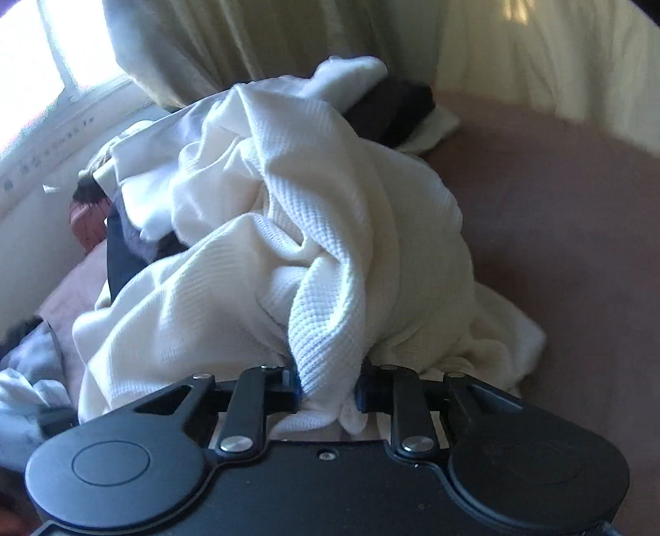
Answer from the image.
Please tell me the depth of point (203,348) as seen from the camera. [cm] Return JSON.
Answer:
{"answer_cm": 12.6}
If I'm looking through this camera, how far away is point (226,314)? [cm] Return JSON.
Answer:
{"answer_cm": 12.6}
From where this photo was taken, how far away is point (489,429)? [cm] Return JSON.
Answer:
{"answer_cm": 5.8}
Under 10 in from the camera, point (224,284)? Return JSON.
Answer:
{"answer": true}
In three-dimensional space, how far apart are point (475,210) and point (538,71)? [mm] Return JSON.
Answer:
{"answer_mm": 617}
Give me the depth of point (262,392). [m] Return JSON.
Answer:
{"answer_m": 0.080}
